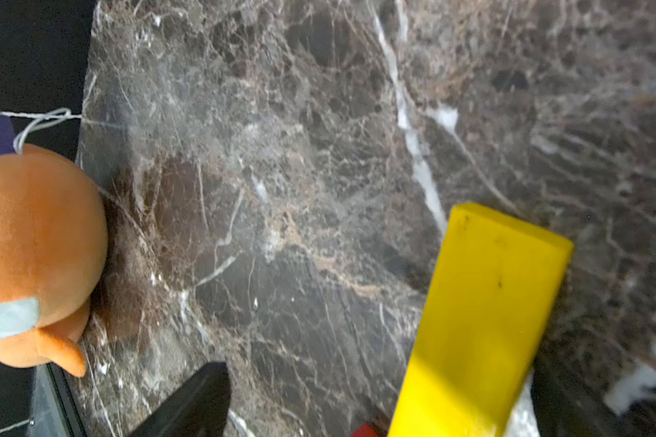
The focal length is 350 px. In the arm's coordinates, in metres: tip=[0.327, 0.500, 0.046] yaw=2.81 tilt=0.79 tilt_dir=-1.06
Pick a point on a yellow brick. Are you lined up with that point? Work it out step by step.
Yellow brick: at (476, 330)
Spot straight below the gripper: (404, 357)
Error right in the image ≈ 0.022 m
Error up in the image ≈ 0.013 m
Image right, in the arm's axes = (cos(yaw), sin(yaw)) = (cos(2.81), sin(2.81)) = (-0.946, 0.326)
Image up, in the arm's axes = (-sin(yaw), cos(yaw)) = (-0.326, -0.946)
Move = error right * image right + error up * image up = 0.022 * (-0.946, 0.326) + 0.013 * (-0.326, -0.946) = (-0.025, -0.005) m
New position = tip + move = (0.327, 0.500) + (-0.025, -0.005) = (0.302, 0.495) m
Distance to move = sqrt((-0.025)^2 + (-0.005)^2) = 0.025 m
Lined up (within 0.02 m)? 0.025 >= 0.02, so no
